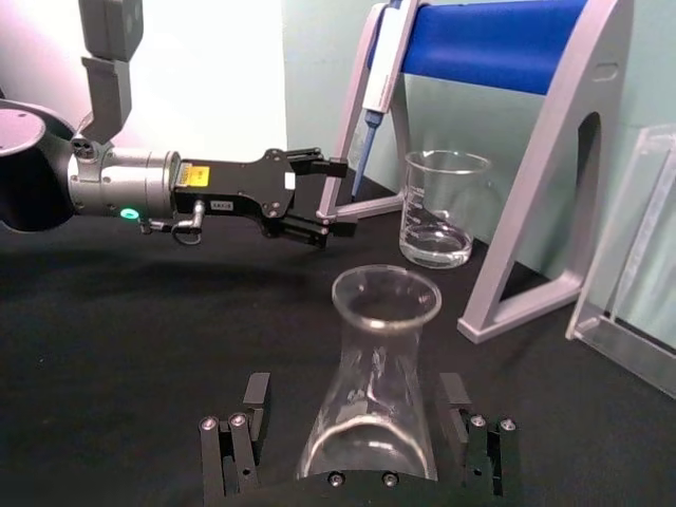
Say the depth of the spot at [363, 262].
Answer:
19.3 in
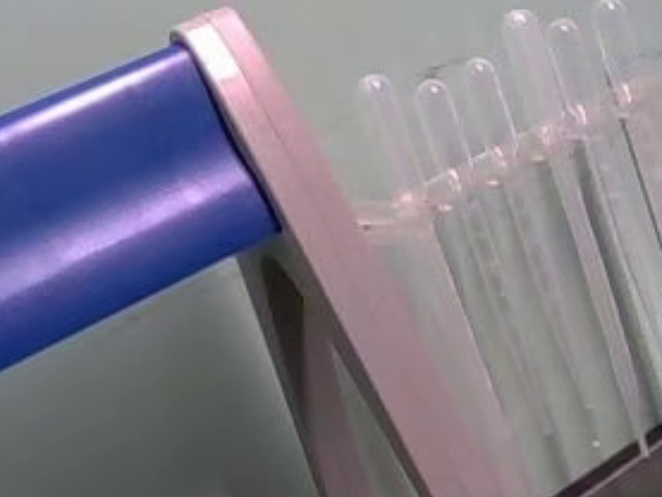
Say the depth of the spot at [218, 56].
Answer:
12.0 in
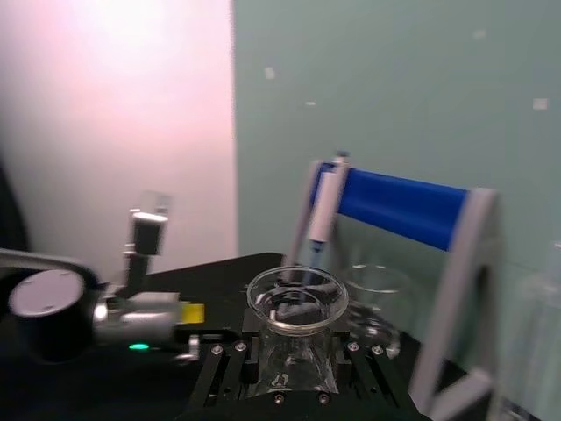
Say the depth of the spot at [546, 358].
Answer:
15.3 in
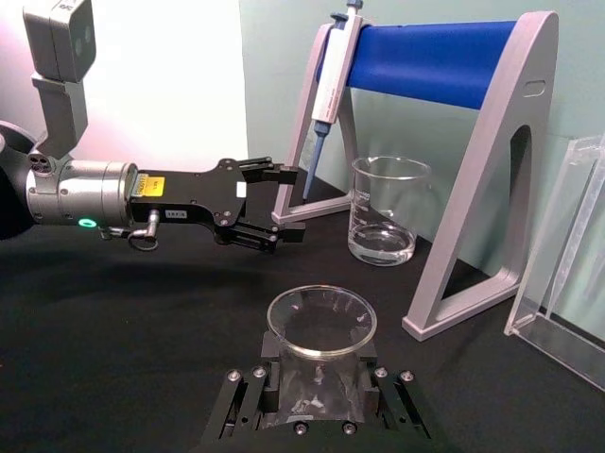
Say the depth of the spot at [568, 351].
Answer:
13.0 in
